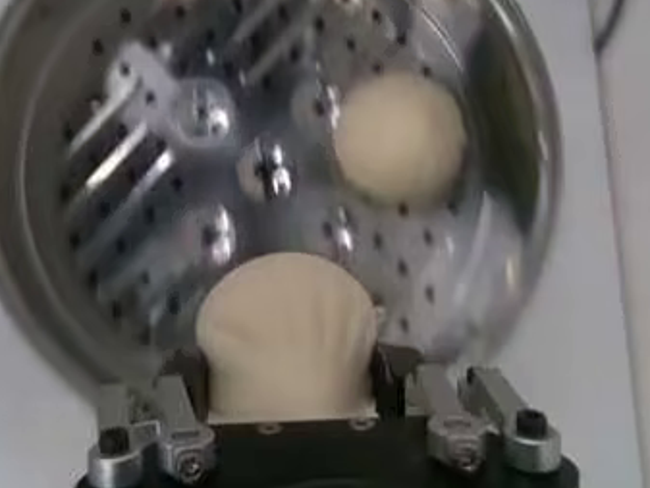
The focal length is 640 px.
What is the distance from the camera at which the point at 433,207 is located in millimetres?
386

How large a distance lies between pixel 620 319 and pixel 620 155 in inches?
5.70

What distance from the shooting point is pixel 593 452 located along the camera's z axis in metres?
0.577

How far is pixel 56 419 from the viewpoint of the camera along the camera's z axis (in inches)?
19.22

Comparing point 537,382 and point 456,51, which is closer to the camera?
point 456,51

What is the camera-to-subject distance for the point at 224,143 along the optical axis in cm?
37.4

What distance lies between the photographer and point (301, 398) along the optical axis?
8.90 inches

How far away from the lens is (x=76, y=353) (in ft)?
1.047

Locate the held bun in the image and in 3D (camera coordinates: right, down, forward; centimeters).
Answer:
[288, 338], at (-1.4, 3.4, 23.1)

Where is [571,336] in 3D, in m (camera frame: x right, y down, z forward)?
(0.212, 0.080, 0.579)

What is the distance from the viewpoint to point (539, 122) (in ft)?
1.111

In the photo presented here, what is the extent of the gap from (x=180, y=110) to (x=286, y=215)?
0.089m

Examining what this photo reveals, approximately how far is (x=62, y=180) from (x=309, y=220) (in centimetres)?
14.7

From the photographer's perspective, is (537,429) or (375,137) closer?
(537,429)

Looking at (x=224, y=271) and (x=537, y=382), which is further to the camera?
(x=537, y=382)

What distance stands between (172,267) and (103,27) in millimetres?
144

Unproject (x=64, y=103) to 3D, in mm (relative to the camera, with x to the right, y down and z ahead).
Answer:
(-150, -81, 349)

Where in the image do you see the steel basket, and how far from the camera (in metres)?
(259, 122), 0.377 metres

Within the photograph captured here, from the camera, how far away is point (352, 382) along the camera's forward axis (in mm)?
232
